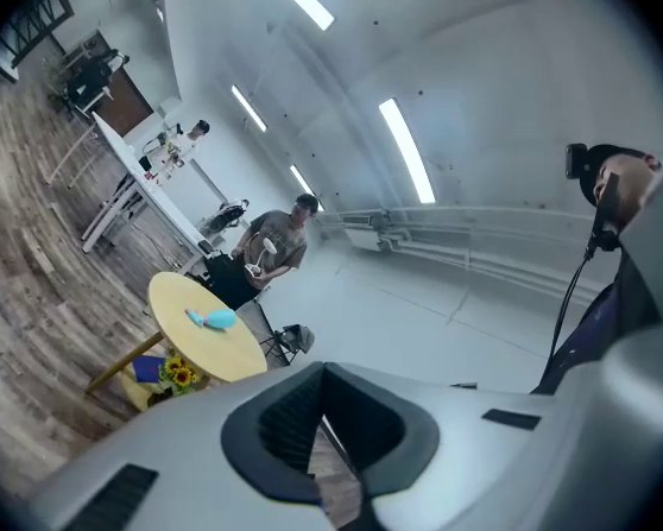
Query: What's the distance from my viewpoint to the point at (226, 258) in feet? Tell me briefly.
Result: 8.9 ft.
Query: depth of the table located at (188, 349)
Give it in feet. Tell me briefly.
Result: Close to 1.4 ft.
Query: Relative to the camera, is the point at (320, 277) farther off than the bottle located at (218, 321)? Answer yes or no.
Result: yes
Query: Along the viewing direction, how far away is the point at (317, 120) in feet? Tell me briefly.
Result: Close to 10.6 ft.
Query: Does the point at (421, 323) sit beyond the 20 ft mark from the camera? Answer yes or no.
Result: no
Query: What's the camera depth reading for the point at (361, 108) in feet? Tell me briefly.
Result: Roughly 8.2 ft from the viewpoint.
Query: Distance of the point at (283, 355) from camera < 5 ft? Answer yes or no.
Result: no
